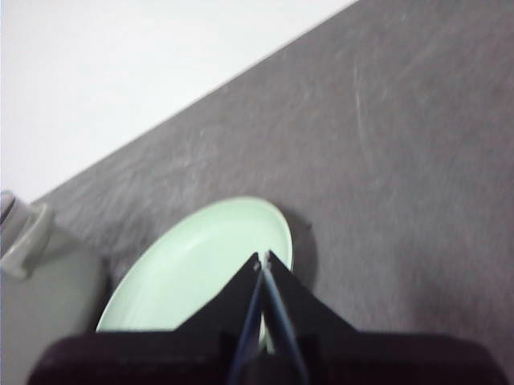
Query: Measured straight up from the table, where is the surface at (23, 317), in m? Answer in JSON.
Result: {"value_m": 0.081}
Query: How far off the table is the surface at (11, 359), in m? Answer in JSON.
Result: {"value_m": 0.069}
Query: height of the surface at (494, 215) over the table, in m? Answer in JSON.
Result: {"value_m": 0.000}
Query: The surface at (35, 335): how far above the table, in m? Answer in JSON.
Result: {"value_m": 0.064}
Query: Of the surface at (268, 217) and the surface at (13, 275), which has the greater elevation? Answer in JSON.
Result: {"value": "surface at (13, 275)"}
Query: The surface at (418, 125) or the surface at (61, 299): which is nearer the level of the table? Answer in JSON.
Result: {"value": "surface at (418, 125)"}
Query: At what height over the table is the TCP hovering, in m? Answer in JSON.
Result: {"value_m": 0.116}
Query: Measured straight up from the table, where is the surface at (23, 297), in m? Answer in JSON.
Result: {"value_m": 0.090}
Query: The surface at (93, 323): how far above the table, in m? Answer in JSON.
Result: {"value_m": 0.017}
